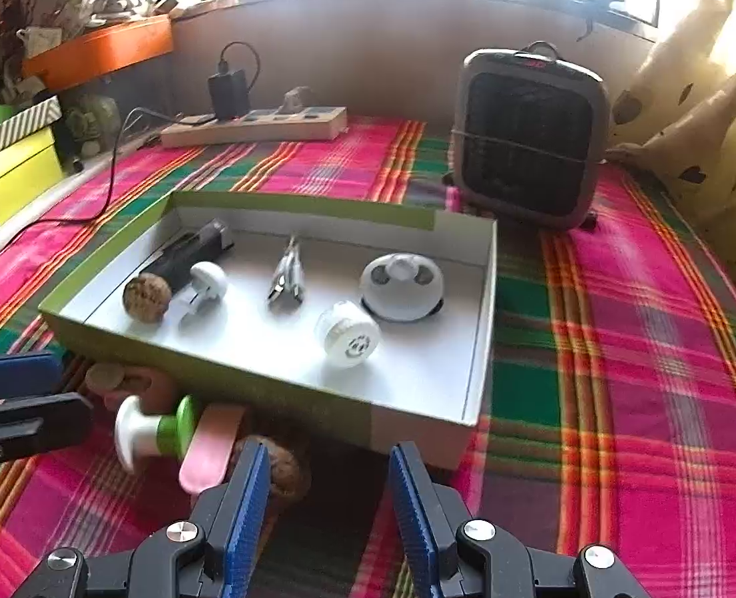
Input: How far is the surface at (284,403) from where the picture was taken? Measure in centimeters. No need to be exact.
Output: Roughly 16 cm
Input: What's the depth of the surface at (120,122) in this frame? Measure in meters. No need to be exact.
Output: Roughly 0.56 m
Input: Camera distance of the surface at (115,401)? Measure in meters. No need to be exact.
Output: Roughly 0.16 m
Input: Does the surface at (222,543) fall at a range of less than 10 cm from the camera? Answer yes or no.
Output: Yes
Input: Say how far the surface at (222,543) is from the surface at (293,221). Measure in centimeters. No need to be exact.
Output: Roughly 24 cm
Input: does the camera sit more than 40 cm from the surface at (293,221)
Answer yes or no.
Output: No
